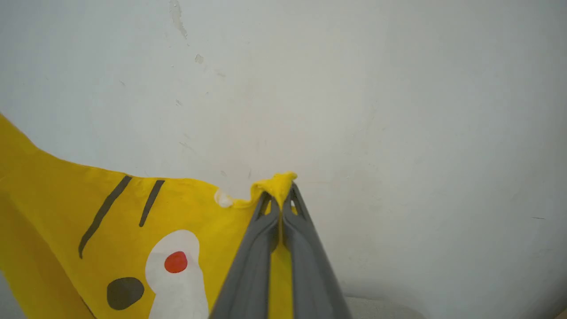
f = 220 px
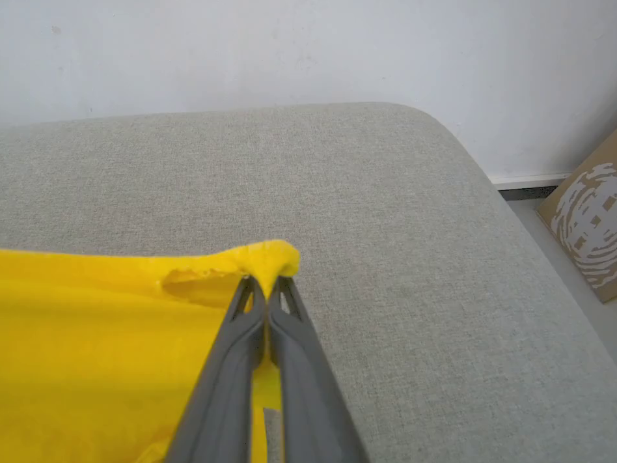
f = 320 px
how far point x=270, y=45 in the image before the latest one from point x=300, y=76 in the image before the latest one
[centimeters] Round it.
8 centimetres.

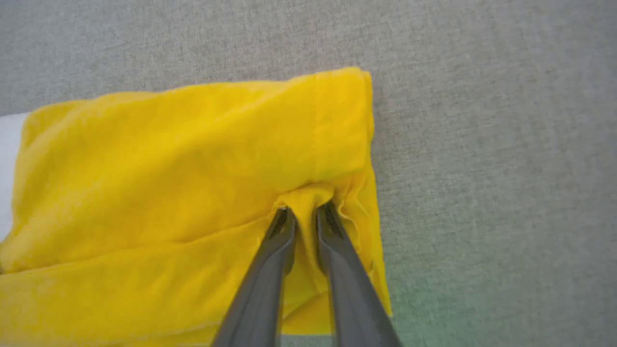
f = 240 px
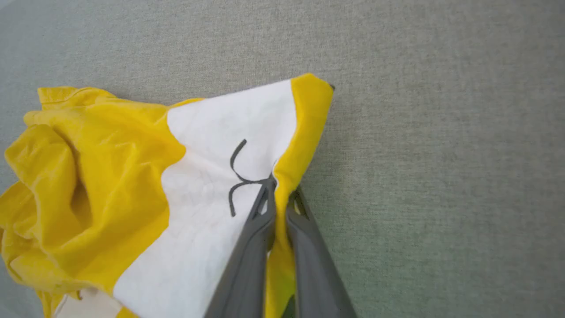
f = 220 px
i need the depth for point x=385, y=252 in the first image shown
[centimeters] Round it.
57 centimetres.

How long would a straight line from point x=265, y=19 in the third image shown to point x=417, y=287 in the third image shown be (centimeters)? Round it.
14 centimetres.

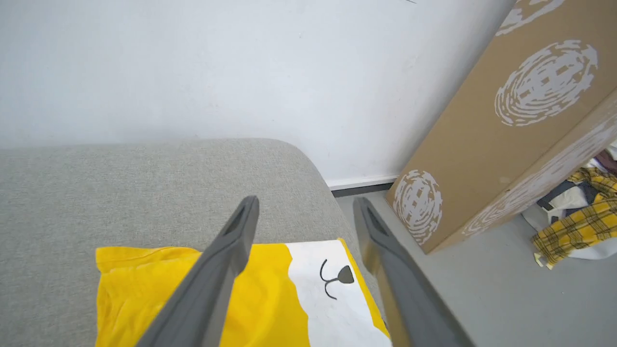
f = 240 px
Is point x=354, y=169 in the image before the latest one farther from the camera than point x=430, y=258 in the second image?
No.

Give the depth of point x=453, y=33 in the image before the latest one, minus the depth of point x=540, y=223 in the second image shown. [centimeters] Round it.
-64 centimetres.

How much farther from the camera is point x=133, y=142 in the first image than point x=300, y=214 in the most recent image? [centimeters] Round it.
19 centimetres.

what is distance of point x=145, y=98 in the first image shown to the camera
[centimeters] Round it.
46 centimetres.

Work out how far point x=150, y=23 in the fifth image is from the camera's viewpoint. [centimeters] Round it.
34 centimetres.

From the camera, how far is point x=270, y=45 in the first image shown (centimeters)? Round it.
39 centimetres.

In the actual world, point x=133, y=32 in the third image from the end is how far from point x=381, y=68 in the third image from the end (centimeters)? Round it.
13 centimetres.

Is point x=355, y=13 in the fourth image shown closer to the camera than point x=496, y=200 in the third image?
No.

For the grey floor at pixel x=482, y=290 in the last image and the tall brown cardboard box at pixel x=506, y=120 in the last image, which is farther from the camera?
The grey floor.

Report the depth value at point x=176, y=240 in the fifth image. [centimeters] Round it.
24 centimetres.

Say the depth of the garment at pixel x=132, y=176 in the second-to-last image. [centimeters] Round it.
11 centimetres.

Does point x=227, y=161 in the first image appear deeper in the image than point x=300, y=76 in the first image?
Yes.

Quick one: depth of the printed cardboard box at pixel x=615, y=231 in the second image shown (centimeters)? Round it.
62 centimetres.

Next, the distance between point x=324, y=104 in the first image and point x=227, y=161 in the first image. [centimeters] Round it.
25 centimetres.

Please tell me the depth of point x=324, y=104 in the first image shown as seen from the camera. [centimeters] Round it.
42 centimetres.

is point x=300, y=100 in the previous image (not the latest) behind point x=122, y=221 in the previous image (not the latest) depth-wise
No.

